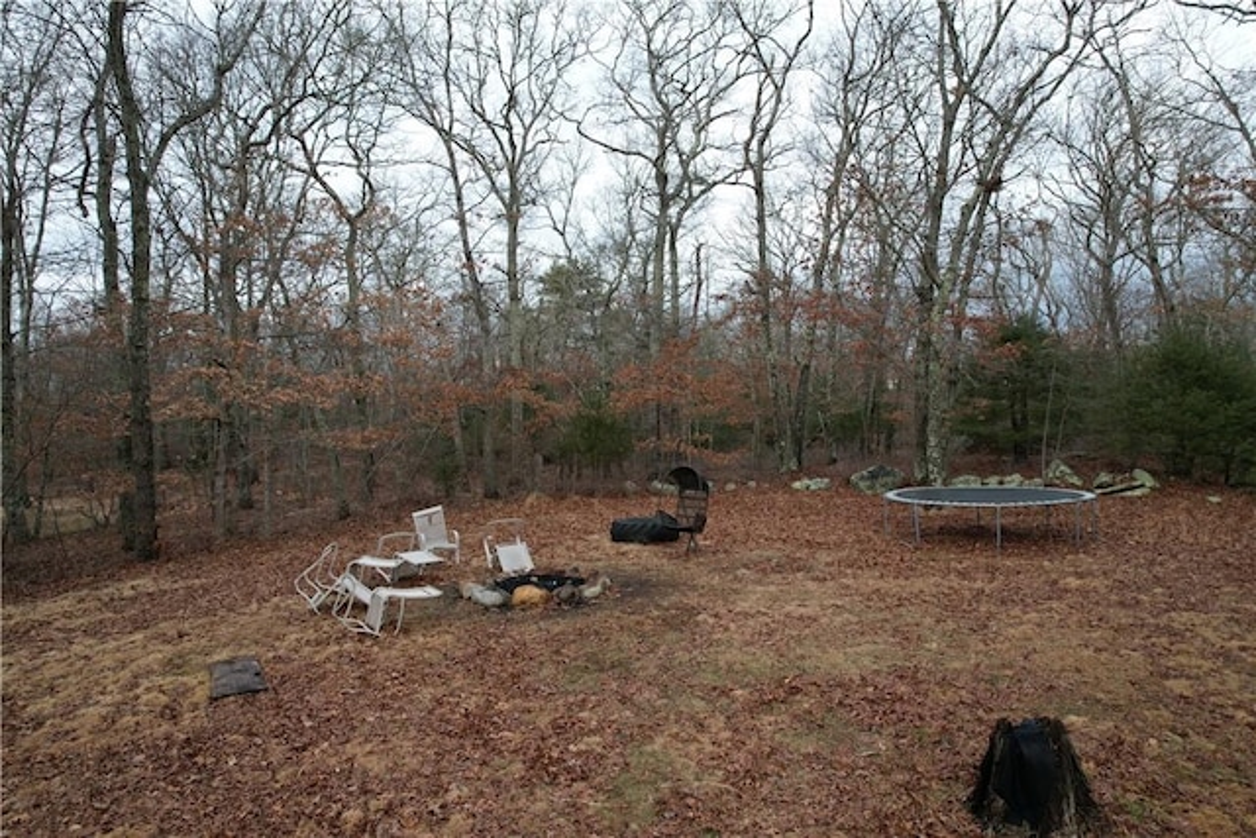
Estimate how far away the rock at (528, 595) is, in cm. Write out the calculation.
Edges: (510, 597), (551, 597)
Actual span ≈ 35.1 cm
Span in pixels = 551 − 510 = 41 px
Focal length ≈ 720 px
Depth = focal length × actual span / span in pixels = 720 × 35.1 / 41 = 616.4 cm
